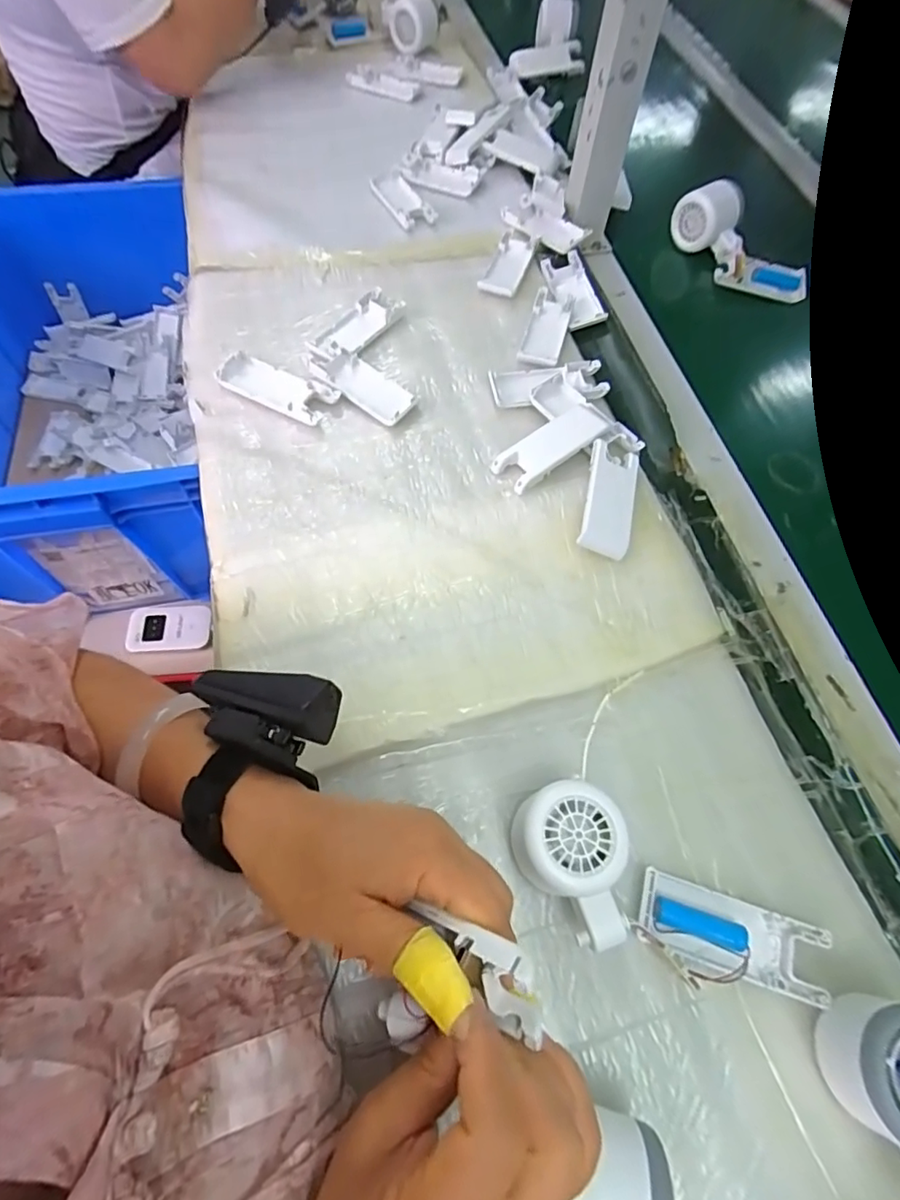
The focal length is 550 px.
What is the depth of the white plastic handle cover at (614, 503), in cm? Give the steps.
Edge pixels: (622, 429), (602, 556)
True span ≈ 10.3 cm
Span in the image = √((622 − 602)² + (556 − 429)²) = 129 px
Distance = focal length × true span / span in the image = 550 × 10.3 / 129 = 43.9 cm
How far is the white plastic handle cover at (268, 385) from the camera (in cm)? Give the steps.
Edge pixels: (216, 371), (320, 416)
True span ≈ 10.1 cm
Span in the image = √((320 − 216)² + (416 − 371)²) = 113 px
Distance = focal length × true span / span in the image = 550 × 10.1 / 113 = 49.2 cm
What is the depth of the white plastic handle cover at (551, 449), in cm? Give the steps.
Edge pixels: (494, 474), (592, 405)
True span ≈ 10.1 cm
Span in the image = √((592 − 494)² + (474 − 405)²) = 120 px
Distance = focal length × true span / span in the image = 550 × 10.1 / 120 = 46.3 cm
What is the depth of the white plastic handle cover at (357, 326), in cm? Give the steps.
Edge pixels: (323, 354), (387, 297)
True span ≈ 8.3 cm
Span in the image = √((387 − 323)² + (354 − 297)²) = 86 px
Distance = focal length × true span / span in the image = 550 × 8.3 / 86 = 53.1 cm
